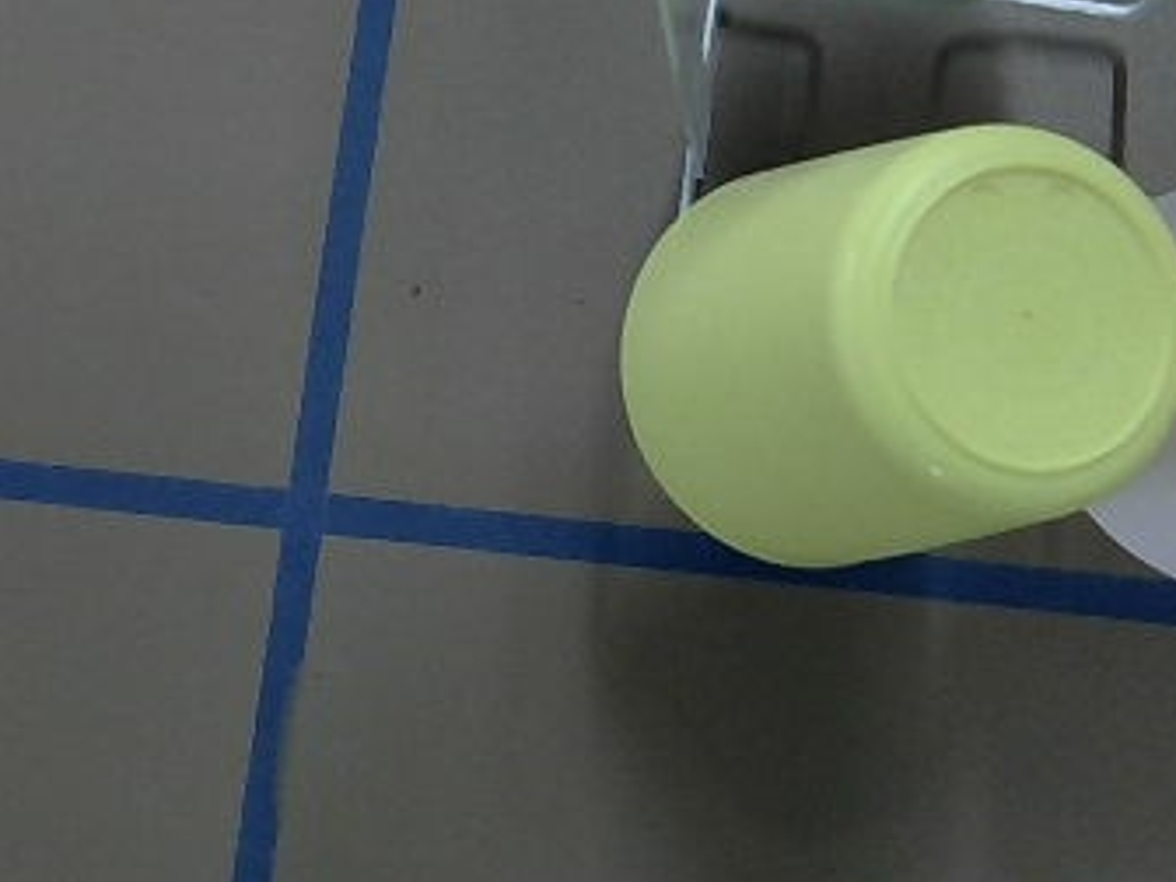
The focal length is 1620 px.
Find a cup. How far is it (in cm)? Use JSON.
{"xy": [911, 344], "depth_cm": 22.6}
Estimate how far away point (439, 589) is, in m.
0.389
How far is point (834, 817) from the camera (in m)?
0.367
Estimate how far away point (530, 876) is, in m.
0.374
